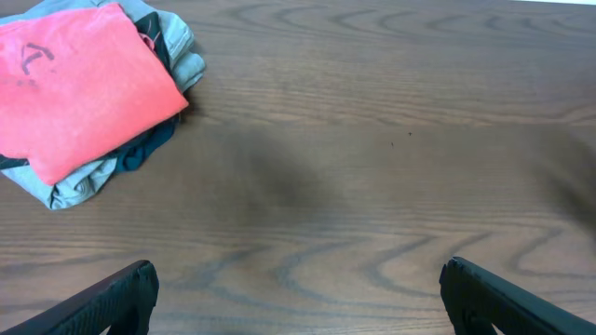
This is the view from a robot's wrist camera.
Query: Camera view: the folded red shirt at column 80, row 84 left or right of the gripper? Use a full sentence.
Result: Relative to my fingers, the folded red shirt at column 80, row 84 is on my left.
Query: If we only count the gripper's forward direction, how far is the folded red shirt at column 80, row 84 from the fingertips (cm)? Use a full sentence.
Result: In the pointing direction, the distance still to close between the jaws and the folded red shirt at column 80, row 84 is 24.6 centimeters.
